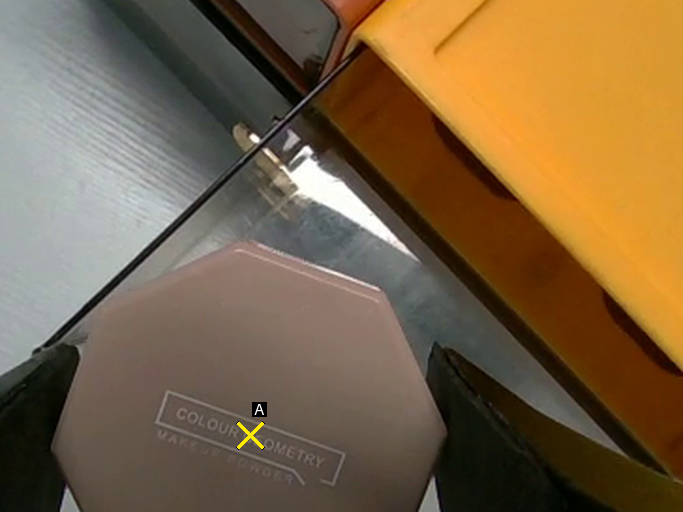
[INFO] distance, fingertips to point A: 3.0 cm
